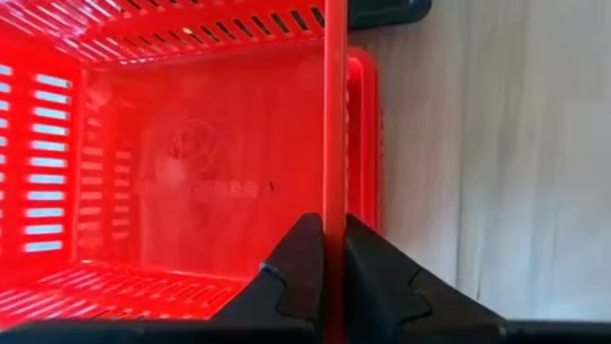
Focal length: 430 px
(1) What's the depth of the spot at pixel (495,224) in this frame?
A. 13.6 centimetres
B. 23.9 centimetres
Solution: B. 23.9 centimetres
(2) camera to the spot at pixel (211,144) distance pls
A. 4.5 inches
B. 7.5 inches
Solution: B. 7.5 inches
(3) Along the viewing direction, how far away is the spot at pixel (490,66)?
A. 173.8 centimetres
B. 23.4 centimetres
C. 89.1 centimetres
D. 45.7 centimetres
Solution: B. 23.4 centimetres
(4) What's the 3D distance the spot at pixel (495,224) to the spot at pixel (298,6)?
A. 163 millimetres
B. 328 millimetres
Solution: A. 163 millimetres
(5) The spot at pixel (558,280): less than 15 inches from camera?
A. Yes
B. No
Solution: A. Yes
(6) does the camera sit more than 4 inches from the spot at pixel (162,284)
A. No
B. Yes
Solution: B. Yes
